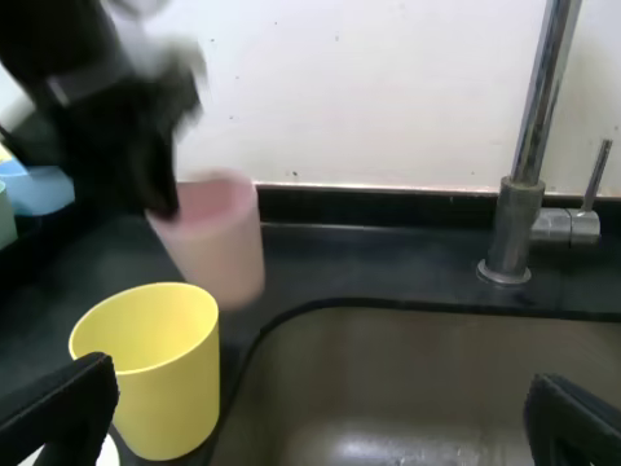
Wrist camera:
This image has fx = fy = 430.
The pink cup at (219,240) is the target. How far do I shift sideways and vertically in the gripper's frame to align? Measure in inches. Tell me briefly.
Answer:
Move the gripper 3.0 inches left and 2.7 inches down.
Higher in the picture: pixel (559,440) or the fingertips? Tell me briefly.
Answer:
In the picture, the fingertips appear higher than pixel (559,440).
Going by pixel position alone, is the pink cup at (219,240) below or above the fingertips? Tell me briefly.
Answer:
The pink cup at (219,240) appears above the fingertips in the camera image.
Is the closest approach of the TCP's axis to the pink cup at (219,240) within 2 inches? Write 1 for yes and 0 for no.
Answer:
0
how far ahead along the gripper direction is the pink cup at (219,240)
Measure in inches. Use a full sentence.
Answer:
Ignoring sideways offset, the pink cup at (219,240) is ahead of the fingertips along the gripper's axis by 7.6 inches.
